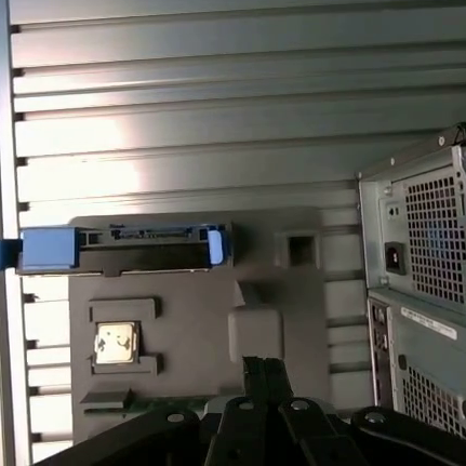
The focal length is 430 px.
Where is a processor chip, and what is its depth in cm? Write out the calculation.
Pixel: (116, 336)
Edges: (95, 343), (136, 343)
Size in pixels = 136 − 95 = 41 px
True size ≈ 3.4 cm
Distance from the camera = focal length × true size ÷ size in pixels = 430 × 3.4 ÷ 41 = 35.7 cm
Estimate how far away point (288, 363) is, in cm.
36.4
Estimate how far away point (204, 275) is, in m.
0.364
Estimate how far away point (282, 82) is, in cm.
38.0
